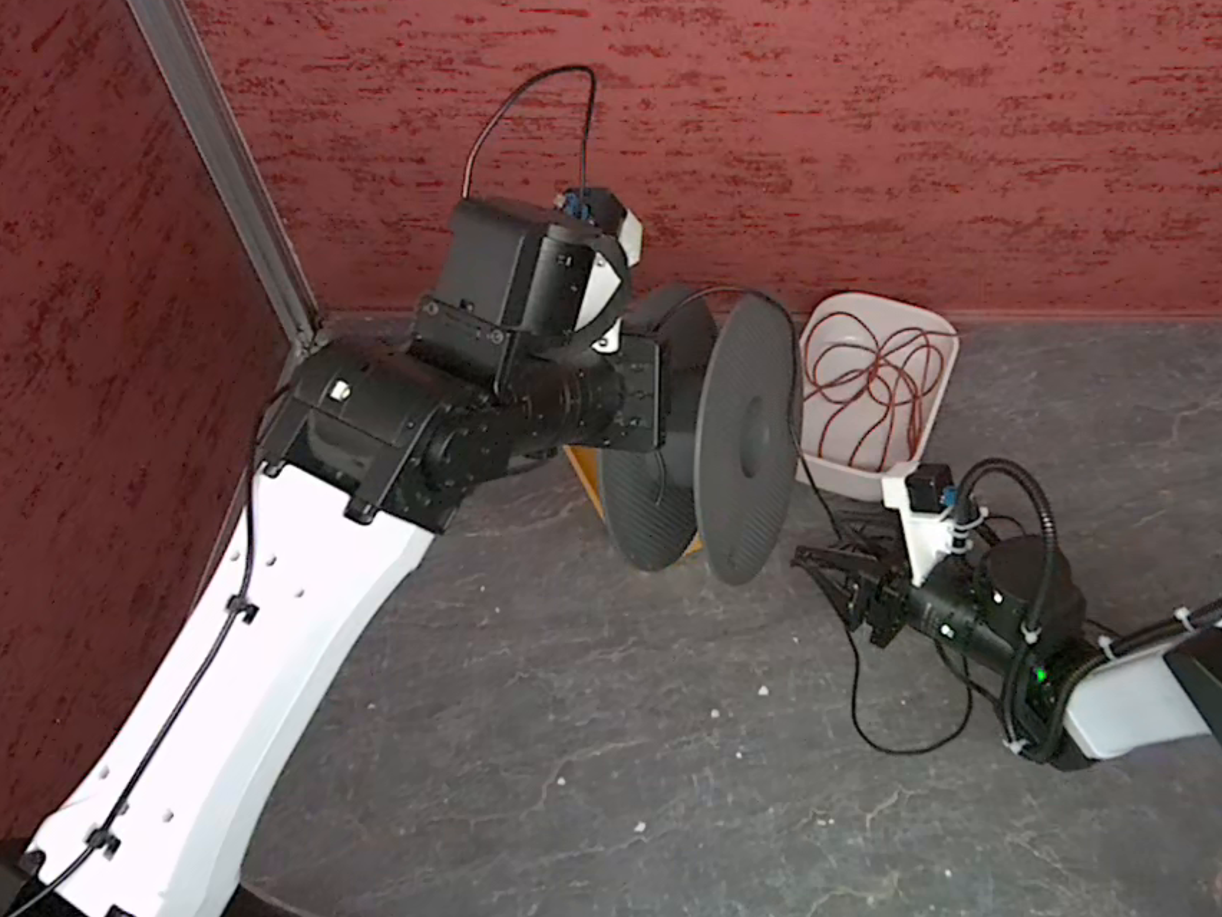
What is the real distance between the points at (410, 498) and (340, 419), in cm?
4.4
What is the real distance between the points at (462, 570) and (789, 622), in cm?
32.8
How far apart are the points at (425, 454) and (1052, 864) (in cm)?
66.7
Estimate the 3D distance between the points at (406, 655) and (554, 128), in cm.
54.1
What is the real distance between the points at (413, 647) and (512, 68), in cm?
56.3
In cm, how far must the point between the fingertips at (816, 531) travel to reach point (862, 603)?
9.0
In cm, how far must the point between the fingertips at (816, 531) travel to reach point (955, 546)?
13.1
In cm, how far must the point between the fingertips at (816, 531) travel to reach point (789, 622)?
14.6
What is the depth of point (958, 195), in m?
1.12
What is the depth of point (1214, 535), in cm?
105.5
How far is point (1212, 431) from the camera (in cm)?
114.4
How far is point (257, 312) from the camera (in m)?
1.20
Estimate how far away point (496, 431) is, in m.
0.46
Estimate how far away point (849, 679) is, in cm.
95.3
